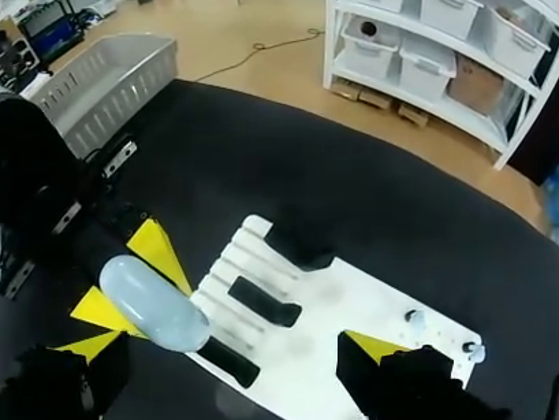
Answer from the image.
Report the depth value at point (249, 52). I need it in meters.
1.891
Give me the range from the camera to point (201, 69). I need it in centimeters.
180.2
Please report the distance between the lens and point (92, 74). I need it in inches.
19.3
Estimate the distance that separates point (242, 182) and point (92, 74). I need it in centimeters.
47.7
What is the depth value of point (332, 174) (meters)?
0.346
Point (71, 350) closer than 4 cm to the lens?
nope
